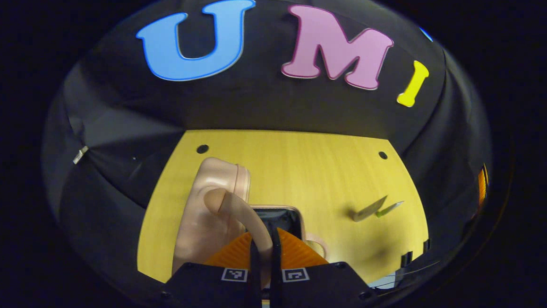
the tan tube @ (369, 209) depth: 32.2 cm
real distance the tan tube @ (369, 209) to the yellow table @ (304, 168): 27.1 cm
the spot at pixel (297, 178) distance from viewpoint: 48.5 cm
